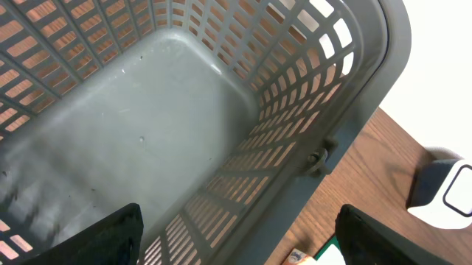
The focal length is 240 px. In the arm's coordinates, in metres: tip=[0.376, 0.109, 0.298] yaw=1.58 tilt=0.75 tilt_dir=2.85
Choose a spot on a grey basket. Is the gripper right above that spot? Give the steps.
Grey basket: at (184, 132)
Where the gripper would land: (188, 201)
Offset right in the picture ≈ -0.010 m
Offset up in the picture ≈ 0.104 m
Picture right, in the arm's axes = (cos(yaw), sin(yaw)) = (cos(1.58), sin(1.58)) = (-0.009, 1.000)
Picture up, in the arm's axes = (-sin(yaw), cos(yaw)) = (-1.000, -0.009)
Move = offset right * picture right + offset up * picture up = -0.010 * (-0.009, 1.000) + 0.104 * (-1.000, -0.009) = (-0.104, -0.011) m
Goal = tip + move = (0.376, 0.109) + (-0.104, -0.011) = (0.272, 0.098) m
Length of the move = sqrt((-0.104)^2 + (-0.011)^2) = 0.105 m
Lined up (within 0.02 m)? 0.105 >= 0.02, so no
